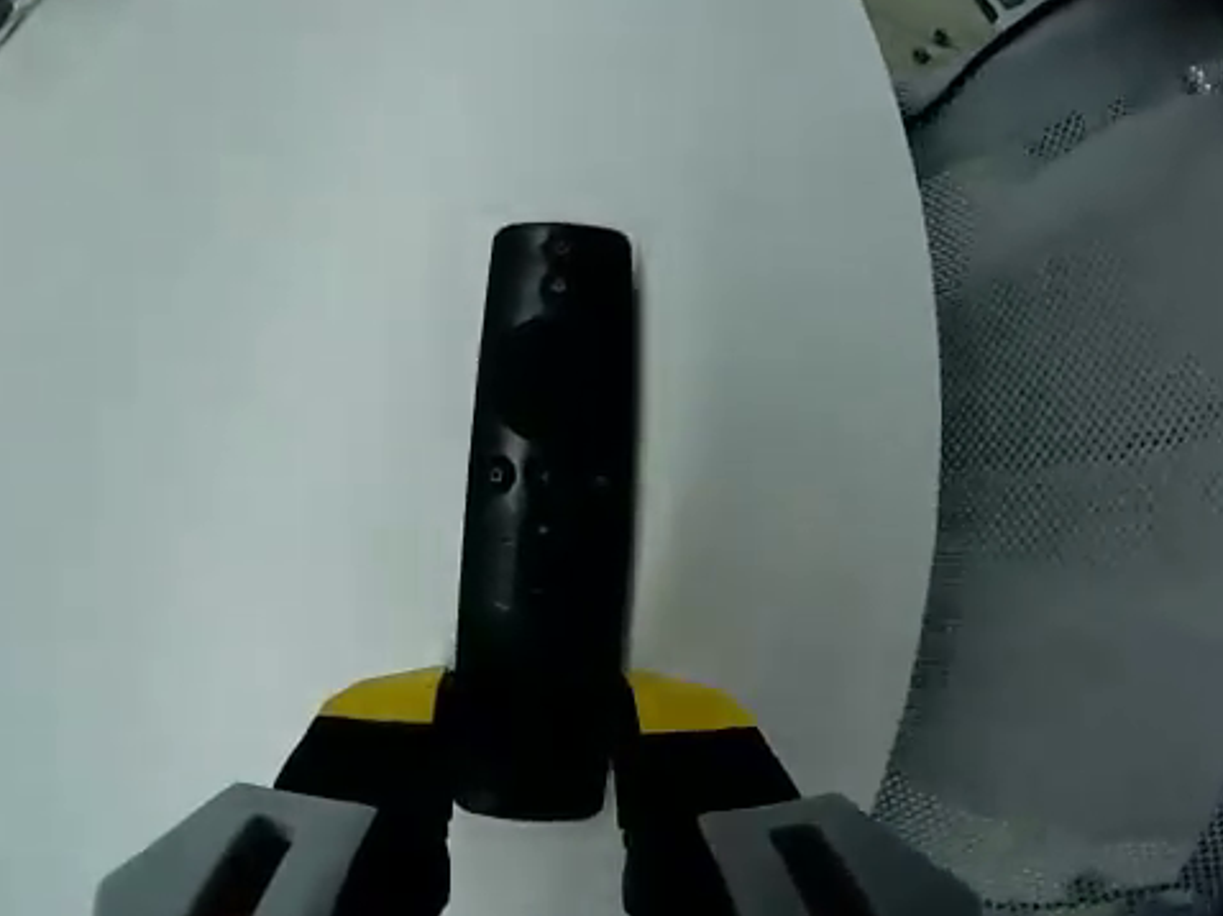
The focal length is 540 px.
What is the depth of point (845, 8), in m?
0.19
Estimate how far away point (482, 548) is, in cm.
11.2
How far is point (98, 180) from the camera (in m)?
0.16
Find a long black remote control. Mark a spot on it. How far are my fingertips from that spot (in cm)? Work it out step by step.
Where the fingertips would meet: pixel (526, 607), depth ≈ 12.4 cm
Long black remote control: pixel (538, 687), depth ≈ 10.1 cm
Forward = object depth - fingertip depth = 10.1 - 12.4 = -2.3 cm
Right of the fingertips ≈ 0.3 cm
Down from the fingertips ≈ 0.9 cm
Straight-line distance = √(forward² + right² + down²) = √((-2.3)² + 0.3² + 0.9²) = 2.5 cm
